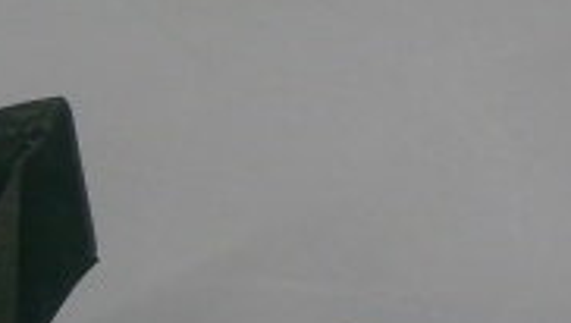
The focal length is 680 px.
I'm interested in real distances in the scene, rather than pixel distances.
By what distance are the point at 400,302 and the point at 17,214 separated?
0.360 feet

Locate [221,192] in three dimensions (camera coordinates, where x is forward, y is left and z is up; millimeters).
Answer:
(197, 17, -9)

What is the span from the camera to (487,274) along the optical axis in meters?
0.173

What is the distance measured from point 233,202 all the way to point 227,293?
0.102ft

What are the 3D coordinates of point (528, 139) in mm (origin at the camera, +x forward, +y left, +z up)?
(212, -79, 7)

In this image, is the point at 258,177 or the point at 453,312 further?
the point at 258,177

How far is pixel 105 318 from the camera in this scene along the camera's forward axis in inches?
6.58

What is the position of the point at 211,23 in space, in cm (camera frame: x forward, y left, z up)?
(26.2, 2.6, 5.1)

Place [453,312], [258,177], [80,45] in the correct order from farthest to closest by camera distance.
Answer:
[80,45]
[258,177]
[453,312]

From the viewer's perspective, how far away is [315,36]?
256mm

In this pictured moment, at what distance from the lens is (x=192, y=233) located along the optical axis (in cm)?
18.6

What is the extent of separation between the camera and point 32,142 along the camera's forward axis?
0.081 meters

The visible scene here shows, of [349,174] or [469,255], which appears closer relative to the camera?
[469,255]

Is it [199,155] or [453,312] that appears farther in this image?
[199,155]

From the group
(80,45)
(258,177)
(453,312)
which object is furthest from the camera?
(80,45)

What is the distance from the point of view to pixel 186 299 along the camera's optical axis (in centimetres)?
17.0

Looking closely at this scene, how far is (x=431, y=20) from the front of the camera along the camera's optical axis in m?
0.265

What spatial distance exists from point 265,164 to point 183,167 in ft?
0.076

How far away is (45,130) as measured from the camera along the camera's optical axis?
0.083 meters

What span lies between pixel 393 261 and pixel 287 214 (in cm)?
3.3

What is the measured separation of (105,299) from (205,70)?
0.313 ft

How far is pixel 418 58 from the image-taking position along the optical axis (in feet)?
0.805

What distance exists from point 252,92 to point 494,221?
3.59 inches
